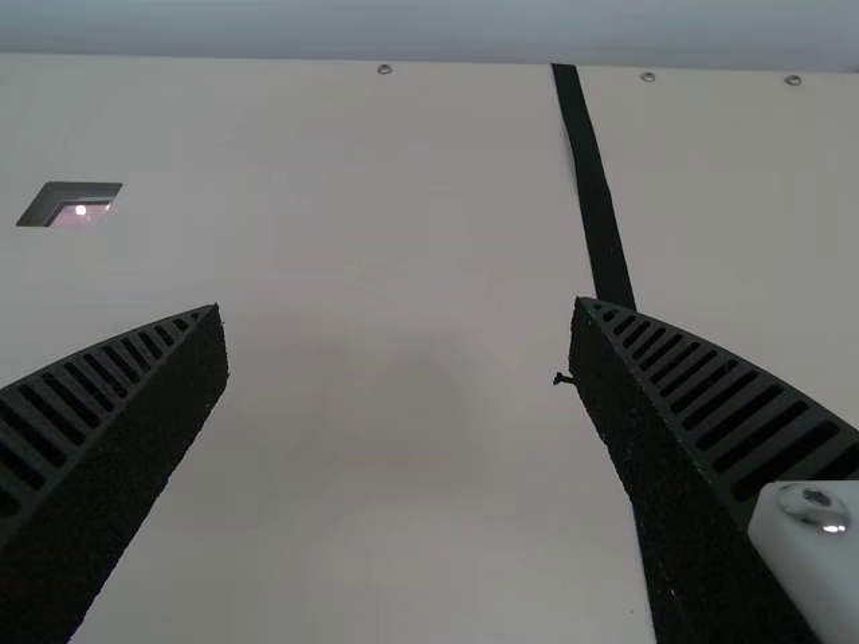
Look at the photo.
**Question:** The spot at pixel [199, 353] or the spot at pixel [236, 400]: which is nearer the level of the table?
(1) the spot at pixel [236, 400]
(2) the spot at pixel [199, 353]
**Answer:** (1) the spot at pixel [236, 400]

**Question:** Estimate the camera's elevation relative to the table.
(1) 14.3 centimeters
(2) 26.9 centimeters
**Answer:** (2) 26.9 centimeters

